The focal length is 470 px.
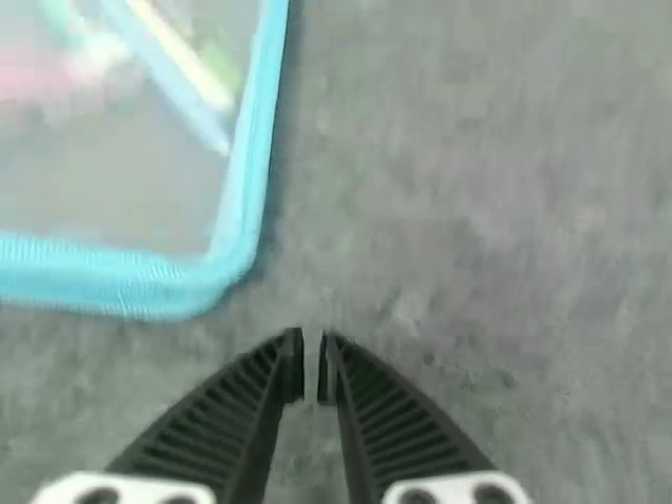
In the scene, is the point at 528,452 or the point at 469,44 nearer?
the point at 528,452

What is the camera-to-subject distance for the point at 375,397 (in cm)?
10.0

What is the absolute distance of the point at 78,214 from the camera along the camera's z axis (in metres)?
0.167

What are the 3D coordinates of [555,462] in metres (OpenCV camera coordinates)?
(0.073, 0.073, 0.165)

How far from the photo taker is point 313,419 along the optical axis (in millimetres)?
155

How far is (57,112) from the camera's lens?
0.181m

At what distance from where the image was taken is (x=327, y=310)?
17.0 cm

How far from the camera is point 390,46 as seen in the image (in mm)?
226

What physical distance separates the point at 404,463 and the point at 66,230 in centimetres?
14.1

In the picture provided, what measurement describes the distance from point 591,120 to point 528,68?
40mm

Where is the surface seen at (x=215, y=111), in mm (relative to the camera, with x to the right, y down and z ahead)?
(-53, -57, 194)

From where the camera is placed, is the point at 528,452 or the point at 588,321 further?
the point at 588,321

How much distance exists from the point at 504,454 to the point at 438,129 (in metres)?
0.134

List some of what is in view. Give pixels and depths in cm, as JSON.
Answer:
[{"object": "pouch", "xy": [253, 158], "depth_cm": 17.7}]

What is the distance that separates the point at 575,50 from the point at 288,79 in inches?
6.09

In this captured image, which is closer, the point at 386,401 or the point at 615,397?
the point at 386,401

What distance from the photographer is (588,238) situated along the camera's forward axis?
20.3 cm

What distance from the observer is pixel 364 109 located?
0.684ft
